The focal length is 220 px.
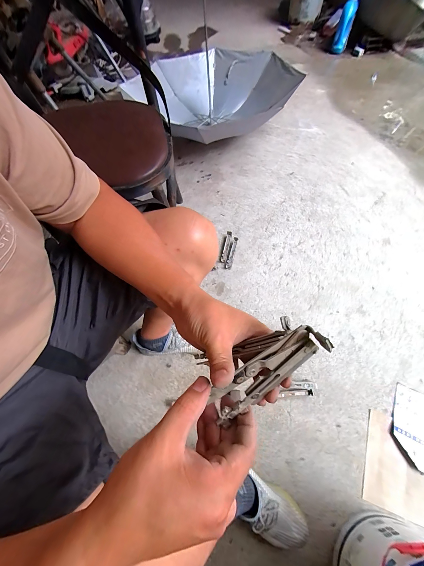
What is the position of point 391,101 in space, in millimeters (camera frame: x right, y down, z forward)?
(1093, -1105, 1339)

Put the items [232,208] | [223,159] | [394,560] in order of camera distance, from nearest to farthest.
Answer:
[394,560] < [232,208] < [223,159]

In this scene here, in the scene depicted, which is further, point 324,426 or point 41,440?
point 324,426

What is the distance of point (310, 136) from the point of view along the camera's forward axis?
1218 millimetres

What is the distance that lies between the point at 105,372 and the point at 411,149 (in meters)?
1.791

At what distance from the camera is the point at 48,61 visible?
148.9 cm

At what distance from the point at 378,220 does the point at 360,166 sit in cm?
36.4

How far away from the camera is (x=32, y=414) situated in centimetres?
33.4

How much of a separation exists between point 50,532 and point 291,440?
0.660m

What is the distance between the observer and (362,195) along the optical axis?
1.076m

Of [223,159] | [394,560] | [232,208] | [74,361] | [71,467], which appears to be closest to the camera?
[71,467]

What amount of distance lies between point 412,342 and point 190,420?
0.928 m

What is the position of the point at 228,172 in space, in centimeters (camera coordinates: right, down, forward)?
(8.3, -56.0, 111.4)

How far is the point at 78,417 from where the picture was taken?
37.4 centimetres

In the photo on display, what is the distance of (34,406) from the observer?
33.8cm

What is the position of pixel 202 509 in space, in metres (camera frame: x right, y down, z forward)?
(-0.007, 0.172, 0.167)

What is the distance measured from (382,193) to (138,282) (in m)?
1.270

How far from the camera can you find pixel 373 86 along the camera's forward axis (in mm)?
1415

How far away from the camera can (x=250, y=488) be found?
522mm

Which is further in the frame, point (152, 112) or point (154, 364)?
point (154, 364)

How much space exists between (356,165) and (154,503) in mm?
1471

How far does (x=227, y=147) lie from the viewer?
119.4cm

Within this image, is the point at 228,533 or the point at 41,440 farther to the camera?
the point at 228,533
